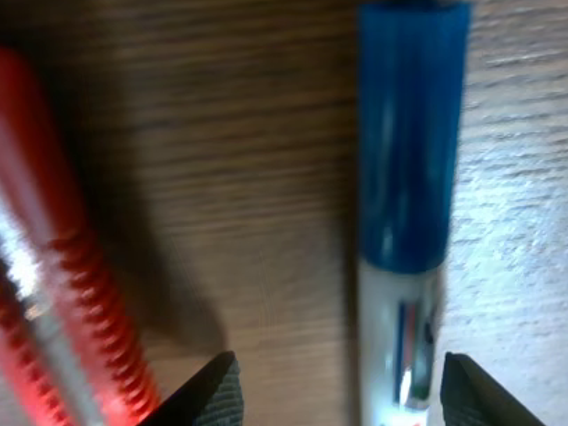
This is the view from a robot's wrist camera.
If I poke the red cutter on its right side, will it slide toward the centre of the photo?
Answer: no
Judging by the camera image, is 'the gripper is not to the right of the red cutter' false or true?
Answer: false
